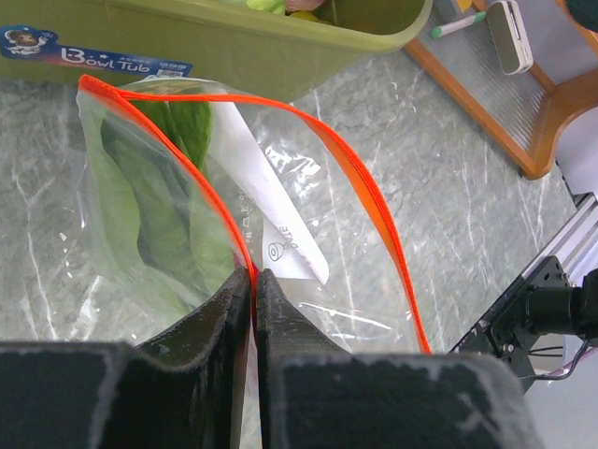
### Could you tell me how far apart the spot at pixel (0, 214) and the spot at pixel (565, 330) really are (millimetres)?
637 mm.

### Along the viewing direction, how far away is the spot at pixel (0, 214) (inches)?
11.2 in.

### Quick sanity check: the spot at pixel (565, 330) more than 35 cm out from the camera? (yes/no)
Yes.

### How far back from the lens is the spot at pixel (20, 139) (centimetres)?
29.9 cm.

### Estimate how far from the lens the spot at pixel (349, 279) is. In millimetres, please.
442 mm.

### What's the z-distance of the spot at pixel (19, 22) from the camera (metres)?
0.216 m.

